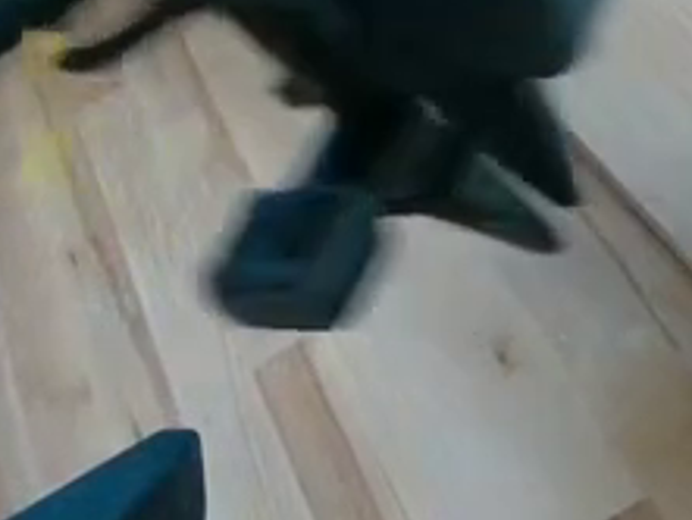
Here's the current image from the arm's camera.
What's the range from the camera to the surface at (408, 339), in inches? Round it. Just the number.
19

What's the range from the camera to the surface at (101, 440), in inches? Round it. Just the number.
21

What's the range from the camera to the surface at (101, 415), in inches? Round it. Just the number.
21

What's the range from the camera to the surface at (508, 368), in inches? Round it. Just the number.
18

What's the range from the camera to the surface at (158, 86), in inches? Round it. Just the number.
26

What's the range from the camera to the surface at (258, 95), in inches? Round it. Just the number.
24

